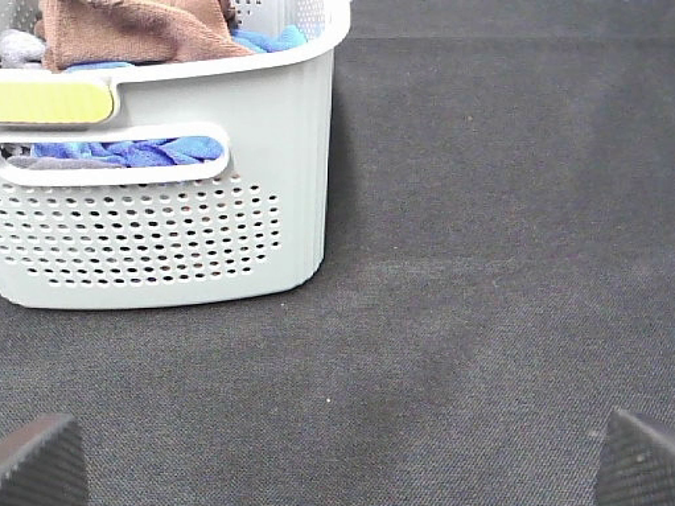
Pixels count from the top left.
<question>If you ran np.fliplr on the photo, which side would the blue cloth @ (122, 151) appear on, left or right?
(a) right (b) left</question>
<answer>a</answer>
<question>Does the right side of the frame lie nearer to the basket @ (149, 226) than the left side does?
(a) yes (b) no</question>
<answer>b</answer>
